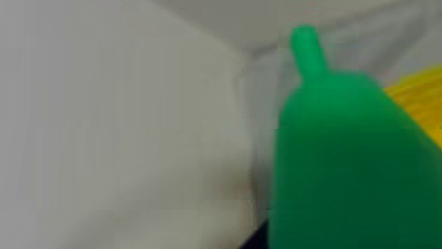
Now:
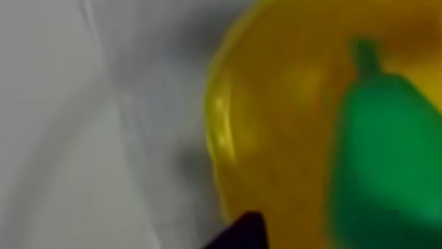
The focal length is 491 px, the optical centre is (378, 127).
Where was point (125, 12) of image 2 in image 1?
[267, 93]
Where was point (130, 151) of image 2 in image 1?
[256, 185]
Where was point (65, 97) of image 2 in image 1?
[221, 138]
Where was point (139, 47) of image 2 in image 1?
[275, 117]
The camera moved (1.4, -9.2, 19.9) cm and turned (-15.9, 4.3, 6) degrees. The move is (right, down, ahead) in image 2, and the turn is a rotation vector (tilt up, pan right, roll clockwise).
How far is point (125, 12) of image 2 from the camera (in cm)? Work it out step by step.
Same point in image 1: (267, 93)
Lens distortion: too large to triangulate
Depth ≈ 35.6 cm
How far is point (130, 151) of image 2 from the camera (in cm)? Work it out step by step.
Same point in image 1: (256, 185)
Lens distortion: too large to triangulate
Depth ≈ 36.5 cm
